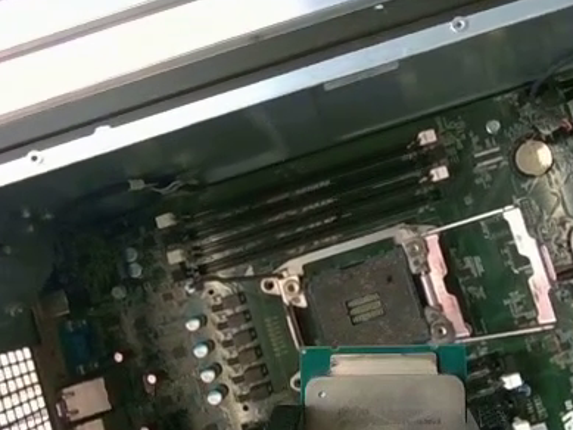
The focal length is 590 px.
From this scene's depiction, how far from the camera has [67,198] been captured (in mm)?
276

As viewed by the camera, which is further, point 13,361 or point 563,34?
point 13,361

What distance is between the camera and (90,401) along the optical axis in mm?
306

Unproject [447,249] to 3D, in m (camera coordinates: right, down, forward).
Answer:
(0.089, 0.019, 0.315)

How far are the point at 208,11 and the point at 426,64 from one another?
182 millimetres

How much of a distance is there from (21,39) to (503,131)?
0.978ft

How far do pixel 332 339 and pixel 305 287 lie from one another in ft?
0.103

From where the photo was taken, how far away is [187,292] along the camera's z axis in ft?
1.081

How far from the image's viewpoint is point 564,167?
1.016 feet

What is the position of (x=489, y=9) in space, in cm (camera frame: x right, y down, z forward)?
(6.3, -6.4, 17.4)

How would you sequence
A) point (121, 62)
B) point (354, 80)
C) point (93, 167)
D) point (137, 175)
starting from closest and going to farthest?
point (354, 80) → point (93, 167) → point (137, 175) → point (121, 62)

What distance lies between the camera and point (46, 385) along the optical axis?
30.6 cm

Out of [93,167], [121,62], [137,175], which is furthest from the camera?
[121,62]

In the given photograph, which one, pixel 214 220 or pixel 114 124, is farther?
pixel 214 220

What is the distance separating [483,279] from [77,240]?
0.228m

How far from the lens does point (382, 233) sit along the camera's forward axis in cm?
31.9

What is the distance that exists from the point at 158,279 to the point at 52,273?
0.055 meters

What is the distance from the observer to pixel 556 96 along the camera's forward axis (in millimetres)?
312

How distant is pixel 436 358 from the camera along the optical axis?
0.163 meters

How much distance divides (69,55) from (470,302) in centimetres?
28.2

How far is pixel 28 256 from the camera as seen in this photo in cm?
27.8

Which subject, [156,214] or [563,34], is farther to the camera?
[156,214]

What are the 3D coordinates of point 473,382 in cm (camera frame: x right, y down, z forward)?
(10.1, 9.0, 30.7)
